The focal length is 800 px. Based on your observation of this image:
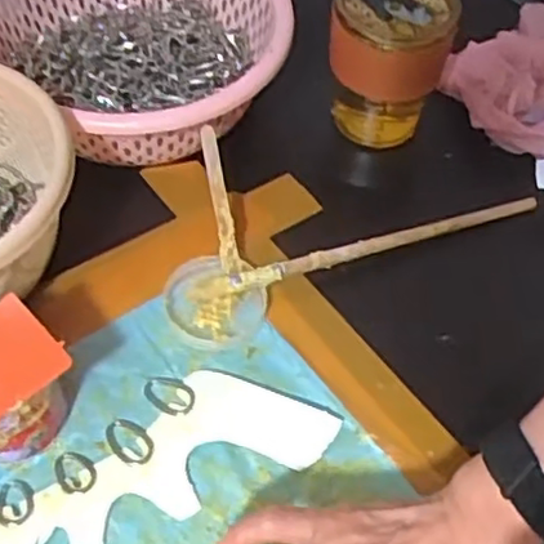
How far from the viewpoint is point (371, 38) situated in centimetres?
51.9

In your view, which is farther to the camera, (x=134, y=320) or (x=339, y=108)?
(x=339, y=108)

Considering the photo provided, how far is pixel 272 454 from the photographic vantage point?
46.9 cm

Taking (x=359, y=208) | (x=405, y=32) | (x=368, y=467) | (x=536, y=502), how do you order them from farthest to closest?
1. (x=359, y=208)
2. (x=405, y=32)
3. (x=368, y=467)
4. (x=536, y=502)

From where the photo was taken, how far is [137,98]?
580 mm

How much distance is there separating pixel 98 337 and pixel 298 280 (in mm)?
132

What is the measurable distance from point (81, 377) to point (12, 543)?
0.337 ft

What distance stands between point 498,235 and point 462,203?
3.5cm

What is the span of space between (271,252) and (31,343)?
186 millimetres

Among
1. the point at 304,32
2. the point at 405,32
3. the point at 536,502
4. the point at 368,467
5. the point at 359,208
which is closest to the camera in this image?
the point at 536,502

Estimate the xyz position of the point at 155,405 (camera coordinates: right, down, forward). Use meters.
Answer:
(-0.070, 0.080, 0.483)

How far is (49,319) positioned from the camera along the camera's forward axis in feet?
1.693

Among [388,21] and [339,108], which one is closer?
[388,21]

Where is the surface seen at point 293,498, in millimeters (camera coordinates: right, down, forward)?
(12, 128, 455)

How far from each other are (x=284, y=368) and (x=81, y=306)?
5.40 inches

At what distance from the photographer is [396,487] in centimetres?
46.0

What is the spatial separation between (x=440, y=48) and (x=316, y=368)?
224 millimetres

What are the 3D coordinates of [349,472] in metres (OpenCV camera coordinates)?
(0.045, 0.116, 0.466)

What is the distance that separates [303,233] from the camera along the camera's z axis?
563 mm

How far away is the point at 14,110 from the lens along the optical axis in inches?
19.94

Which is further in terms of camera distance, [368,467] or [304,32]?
[304,32]

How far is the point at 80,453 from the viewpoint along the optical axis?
46.5cm

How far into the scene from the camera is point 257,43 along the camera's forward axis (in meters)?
0.615
